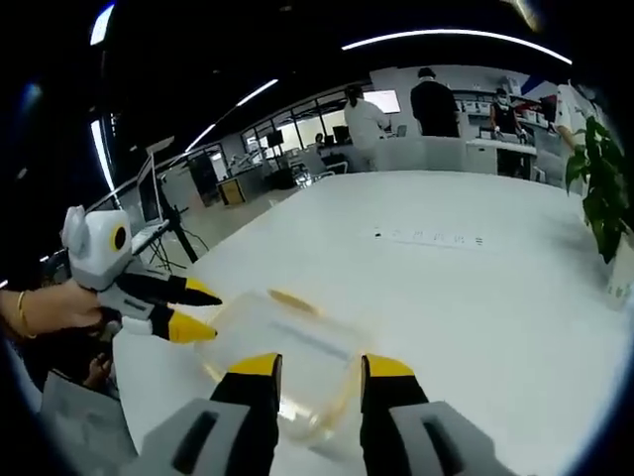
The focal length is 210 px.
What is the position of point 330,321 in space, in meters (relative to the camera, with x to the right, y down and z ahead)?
(0.016, 0.089, 0.265)

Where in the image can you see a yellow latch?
[293, 300]

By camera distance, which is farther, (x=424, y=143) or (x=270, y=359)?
(x=424, y=143)

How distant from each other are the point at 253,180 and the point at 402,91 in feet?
12.156

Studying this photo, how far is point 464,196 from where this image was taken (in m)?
0.485

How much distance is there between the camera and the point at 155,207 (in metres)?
0.527

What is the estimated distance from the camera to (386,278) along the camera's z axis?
1.006 ft

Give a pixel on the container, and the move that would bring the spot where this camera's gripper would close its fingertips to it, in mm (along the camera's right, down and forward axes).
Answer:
(287, 342), offset (-51, 59, 123)

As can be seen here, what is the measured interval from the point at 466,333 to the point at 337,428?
0.571 feet

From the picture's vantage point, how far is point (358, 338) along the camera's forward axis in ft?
0.757

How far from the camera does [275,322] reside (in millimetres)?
285

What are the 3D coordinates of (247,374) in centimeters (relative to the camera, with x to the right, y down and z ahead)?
(-3.3, 5.6, 8.2)

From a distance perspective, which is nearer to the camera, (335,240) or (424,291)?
(424,291)

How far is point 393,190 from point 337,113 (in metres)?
4.257

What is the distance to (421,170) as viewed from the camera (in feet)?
2.654

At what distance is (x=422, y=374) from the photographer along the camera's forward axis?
167mm

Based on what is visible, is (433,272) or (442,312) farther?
(433,272)

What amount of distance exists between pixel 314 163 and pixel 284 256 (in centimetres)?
200.9

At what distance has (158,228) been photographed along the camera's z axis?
0.522 meters
